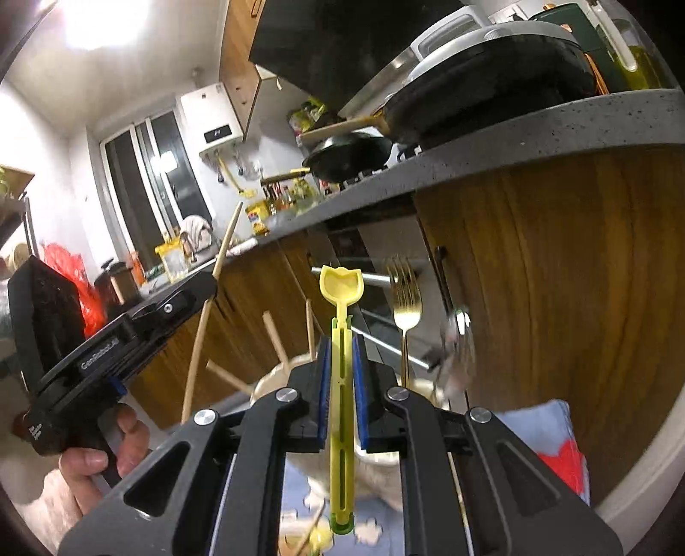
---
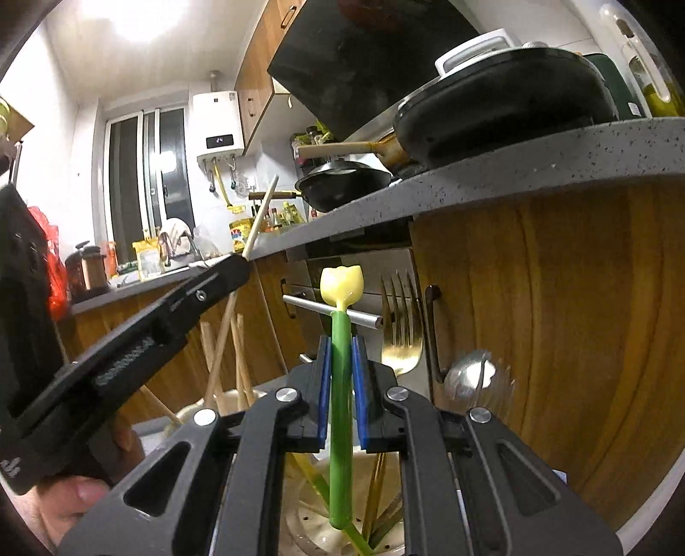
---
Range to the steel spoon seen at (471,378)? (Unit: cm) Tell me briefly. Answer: Somewhere near 9.9 centimeters.
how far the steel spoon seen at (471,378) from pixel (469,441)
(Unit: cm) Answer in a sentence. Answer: I'd say 4.6 centimeters.
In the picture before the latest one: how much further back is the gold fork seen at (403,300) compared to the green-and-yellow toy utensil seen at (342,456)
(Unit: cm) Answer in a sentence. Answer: I'd say 12.7 centimeters.
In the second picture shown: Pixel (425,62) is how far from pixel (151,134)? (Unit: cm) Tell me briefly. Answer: Best guess: 201.2 centimeters.
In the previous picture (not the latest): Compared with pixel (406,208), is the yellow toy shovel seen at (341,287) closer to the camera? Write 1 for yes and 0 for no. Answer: 1
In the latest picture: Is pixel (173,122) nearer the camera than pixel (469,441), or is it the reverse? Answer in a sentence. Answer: That would be pixel (469,441).
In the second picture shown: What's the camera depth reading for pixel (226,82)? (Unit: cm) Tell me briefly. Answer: Roughly 151.3 centimeters from the viewpoint.
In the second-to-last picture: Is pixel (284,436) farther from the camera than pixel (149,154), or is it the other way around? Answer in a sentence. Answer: Pixel (149,154) lies farther out.
